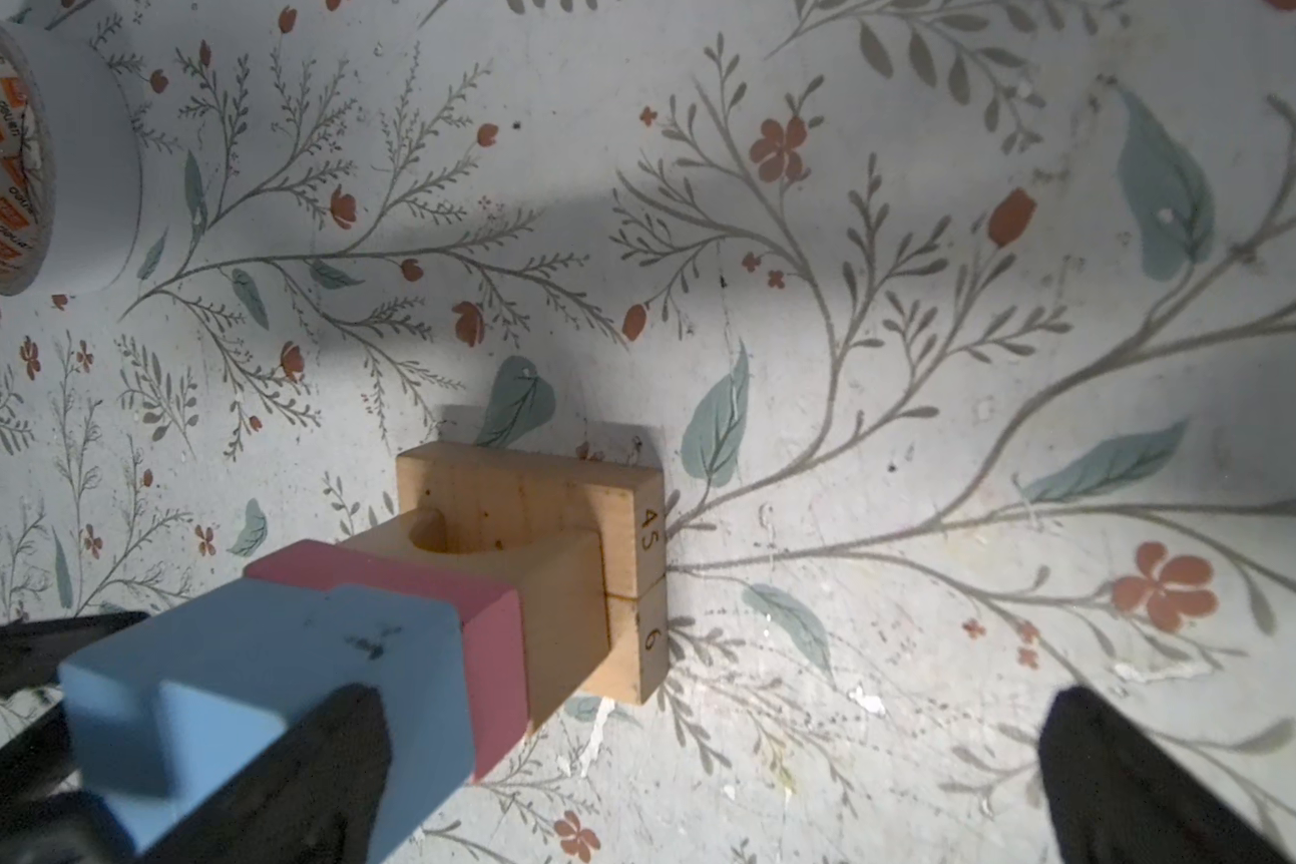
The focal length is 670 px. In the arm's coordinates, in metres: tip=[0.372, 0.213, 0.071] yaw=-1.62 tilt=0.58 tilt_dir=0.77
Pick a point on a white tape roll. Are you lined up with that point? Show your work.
White tape roll: at (11, 170)
Going straight down, the gripper lands at: (827, 560)
Error right in the image ≈ -0.336 m
Error up in the image ≈ 0.100 m
Image right, in the arm's axes = (cos(yaw), sin(yaw)) = (cos(-1.62), sin(-1.62)) = (-0.049, -0.999)
Image up, in the arm's axes = (-sin(yaw), cos(yaw)) = (0.999, -0.049)
Move = error right × image right + error up × image up = -0.336 × (-0.049, -0.999) + 0.100 × (0.999, -0.049) = (0.116, 0.331) m
Target = tip + move = (0.372, 0.213) + (0.116, 0.331) = (0.488, 0.544) m
Length of the move = √(0.116² + 0.331²) = 0.351 m
Lined up (within 0.02 m)? 0.351 ≥ 0.02, so no
